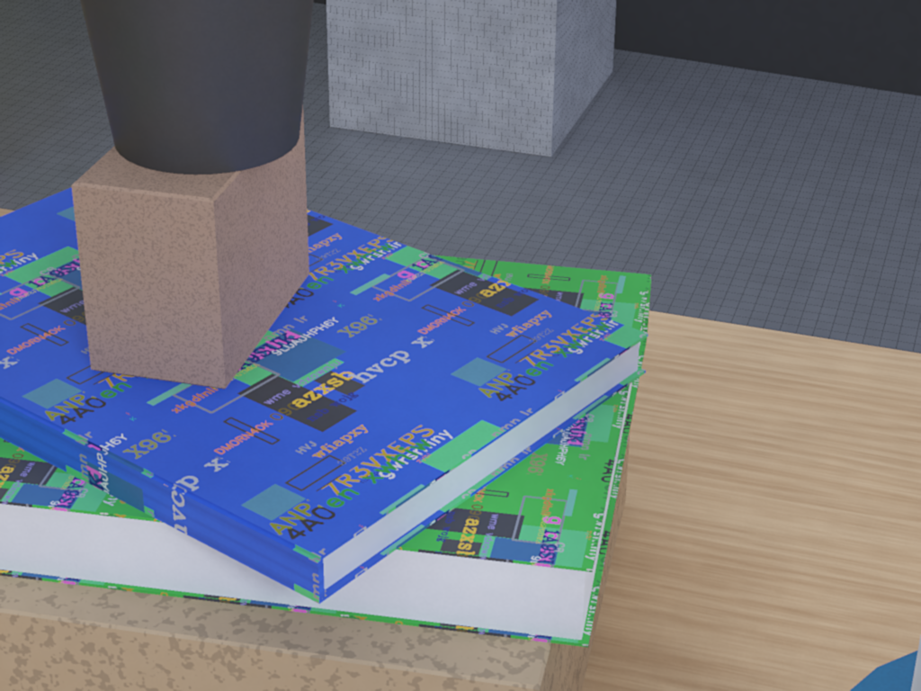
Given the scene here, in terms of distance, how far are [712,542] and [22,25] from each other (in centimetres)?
341.9

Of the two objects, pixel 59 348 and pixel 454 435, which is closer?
pixel 454 435

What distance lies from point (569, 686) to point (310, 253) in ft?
0.534

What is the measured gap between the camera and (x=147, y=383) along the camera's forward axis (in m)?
0.512

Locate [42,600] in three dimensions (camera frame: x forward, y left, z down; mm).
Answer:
(487, 114, 69)

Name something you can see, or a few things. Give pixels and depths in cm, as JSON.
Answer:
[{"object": "box", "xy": [188, 264], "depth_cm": 49.1}]

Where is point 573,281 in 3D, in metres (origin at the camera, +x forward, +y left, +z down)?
(0.600, -0.038, -0.022)

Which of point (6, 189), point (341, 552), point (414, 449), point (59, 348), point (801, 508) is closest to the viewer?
point (341, 552)

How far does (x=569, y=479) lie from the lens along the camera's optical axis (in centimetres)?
49.6

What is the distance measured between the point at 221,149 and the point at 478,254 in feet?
7.875

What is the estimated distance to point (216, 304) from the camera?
0.495 metres

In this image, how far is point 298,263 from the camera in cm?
55.8

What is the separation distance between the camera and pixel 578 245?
291.9 cm

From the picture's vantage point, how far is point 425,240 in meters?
2.928

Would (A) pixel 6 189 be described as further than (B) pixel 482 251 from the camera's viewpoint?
Yes

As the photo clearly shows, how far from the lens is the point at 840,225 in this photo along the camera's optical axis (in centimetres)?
299.2

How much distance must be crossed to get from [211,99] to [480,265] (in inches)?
6.04

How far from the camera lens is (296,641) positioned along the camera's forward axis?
1.552ft
